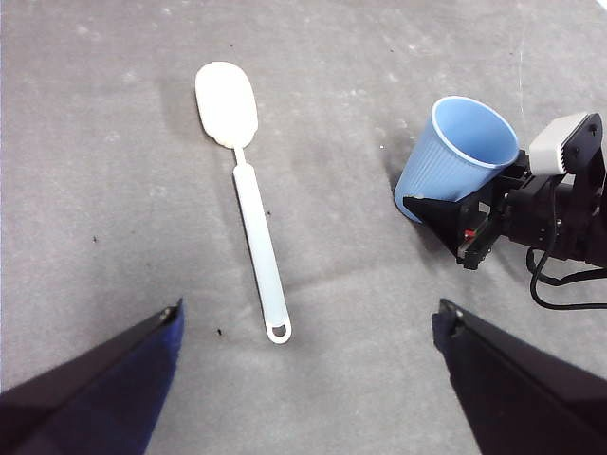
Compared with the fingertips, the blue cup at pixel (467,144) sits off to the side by 14.5cm to the right.
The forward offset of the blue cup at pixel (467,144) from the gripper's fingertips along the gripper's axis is 28.8cm.
